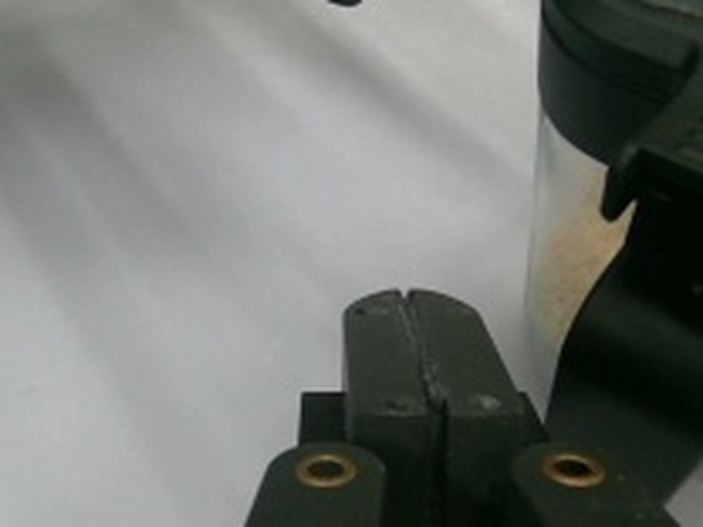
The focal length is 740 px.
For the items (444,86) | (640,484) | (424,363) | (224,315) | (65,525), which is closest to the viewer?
(640,484)

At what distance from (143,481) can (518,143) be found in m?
0.118

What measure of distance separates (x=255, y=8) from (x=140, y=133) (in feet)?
0.182

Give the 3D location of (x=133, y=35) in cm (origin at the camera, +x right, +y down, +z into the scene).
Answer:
(-6.9, -7.1, 23.6)

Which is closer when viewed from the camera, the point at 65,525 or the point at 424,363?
the point at 424,363

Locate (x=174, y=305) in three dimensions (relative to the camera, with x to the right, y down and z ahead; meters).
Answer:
(-0.043, 0.010, 0.176)

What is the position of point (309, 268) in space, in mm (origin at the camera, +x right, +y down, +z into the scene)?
(-10, 1, 174)

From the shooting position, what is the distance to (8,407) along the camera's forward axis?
168 mm

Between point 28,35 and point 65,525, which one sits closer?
point 65,525

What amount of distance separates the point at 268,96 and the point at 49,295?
80 mm

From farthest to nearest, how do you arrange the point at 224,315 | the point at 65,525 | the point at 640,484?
1. the point at 224,315
2. the point at 65,525
3. the point at 640,484

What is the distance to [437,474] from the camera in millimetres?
78

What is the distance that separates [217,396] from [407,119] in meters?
0.087

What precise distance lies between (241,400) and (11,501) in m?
0.055

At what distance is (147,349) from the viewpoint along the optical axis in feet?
0.558

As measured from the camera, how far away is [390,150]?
7.47 inches

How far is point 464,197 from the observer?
0.581 ft

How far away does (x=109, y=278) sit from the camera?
0.603ft

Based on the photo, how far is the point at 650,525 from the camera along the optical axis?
2.41 inches

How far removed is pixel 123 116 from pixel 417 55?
0.283 feet

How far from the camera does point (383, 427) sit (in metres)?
0.076

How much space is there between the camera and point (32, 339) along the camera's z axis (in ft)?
0.585

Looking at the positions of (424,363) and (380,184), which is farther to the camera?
(380,184)
